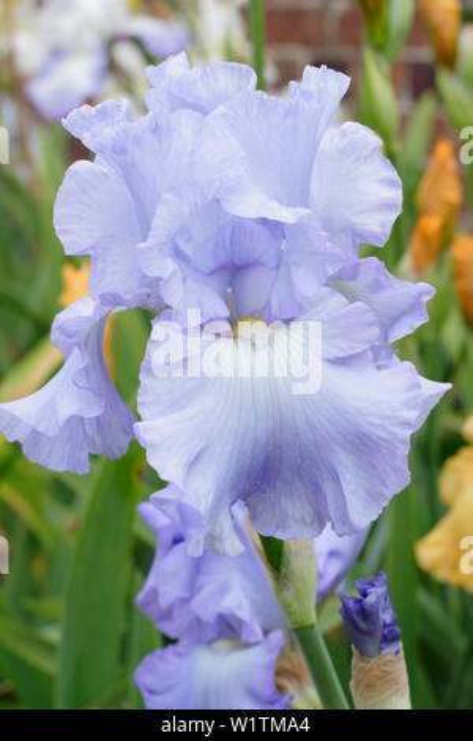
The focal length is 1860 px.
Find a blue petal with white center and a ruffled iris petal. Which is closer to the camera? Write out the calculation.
Blue petal with white center: at (213, 677), depth ≈ 66.8 cm
Ruffled iris petal: at (287, 432), depth ≈ 53.4 cm
Depths: 53.4 < 66.8
Answer: ruffled iris petal
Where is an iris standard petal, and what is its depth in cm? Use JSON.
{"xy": [281, 136], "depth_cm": 56.4}
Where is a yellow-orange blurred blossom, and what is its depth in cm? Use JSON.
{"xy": [437, 207], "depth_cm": 96.4}
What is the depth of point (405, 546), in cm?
80.8
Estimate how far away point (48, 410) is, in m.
0.573
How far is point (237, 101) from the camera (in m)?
0.559
